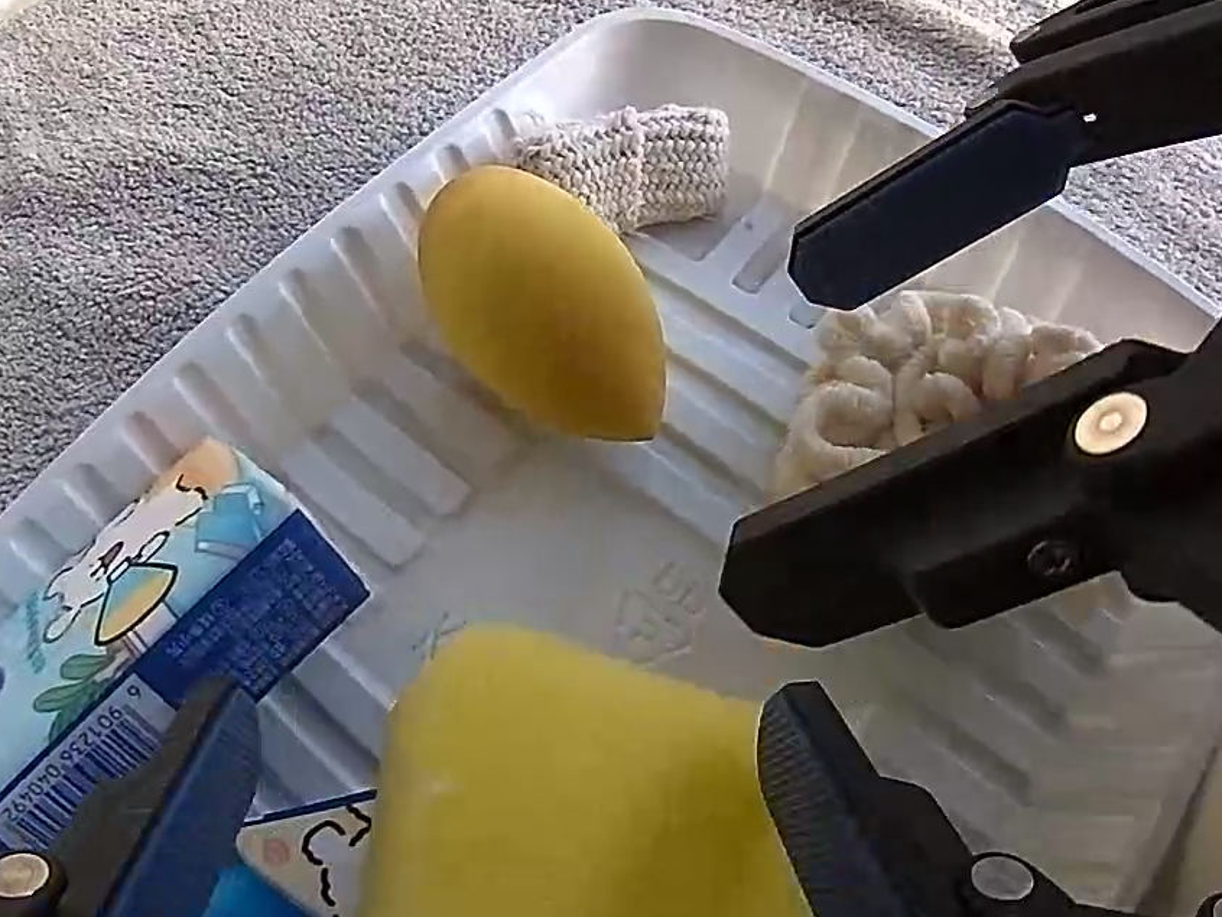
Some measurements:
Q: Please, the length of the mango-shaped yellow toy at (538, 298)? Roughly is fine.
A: 6 cm
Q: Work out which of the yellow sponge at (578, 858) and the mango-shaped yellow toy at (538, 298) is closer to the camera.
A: The yellow sponge
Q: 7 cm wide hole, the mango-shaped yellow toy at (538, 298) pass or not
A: Yes
